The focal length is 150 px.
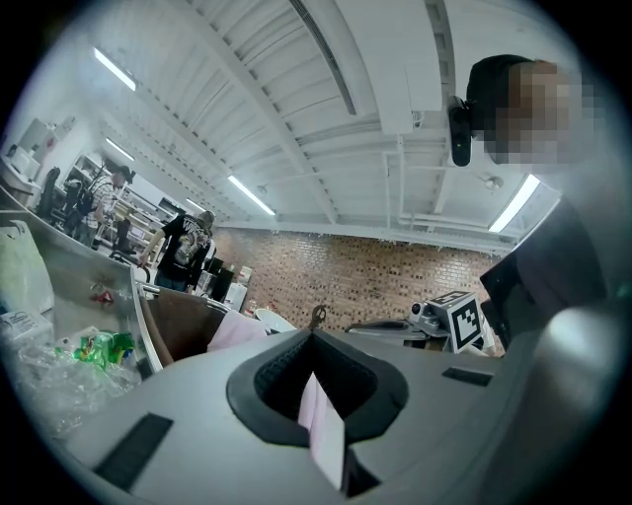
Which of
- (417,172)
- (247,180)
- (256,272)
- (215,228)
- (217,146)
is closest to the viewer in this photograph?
(417,172)

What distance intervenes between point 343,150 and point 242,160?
1764mm

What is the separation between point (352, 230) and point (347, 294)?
1175mm

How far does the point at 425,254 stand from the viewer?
6.509ft

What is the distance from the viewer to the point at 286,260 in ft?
10.18

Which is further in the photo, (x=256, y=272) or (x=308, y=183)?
(x=256, y=272)

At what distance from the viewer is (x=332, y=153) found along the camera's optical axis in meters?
1.67

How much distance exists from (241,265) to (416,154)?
420.5 centimetres

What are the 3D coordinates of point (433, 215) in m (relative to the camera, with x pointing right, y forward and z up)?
(1.577, 1.693, 0.490)

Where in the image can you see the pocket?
(182, 321)

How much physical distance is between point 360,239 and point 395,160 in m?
1.41

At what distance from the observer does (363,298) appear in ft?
7.08

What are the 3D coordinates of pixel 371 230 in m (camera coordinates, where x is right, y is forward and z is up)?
(0.972, 2.532, 0.376)

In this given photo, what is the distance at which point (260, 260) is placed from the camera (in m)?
3.47

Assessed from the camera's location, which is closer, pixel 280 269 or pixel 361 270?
pixel 361 270

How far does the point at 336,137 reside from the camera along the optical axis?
144.2 cm

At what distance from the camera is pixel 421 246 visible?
6.752 feet

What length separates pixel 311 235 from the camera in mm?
3083
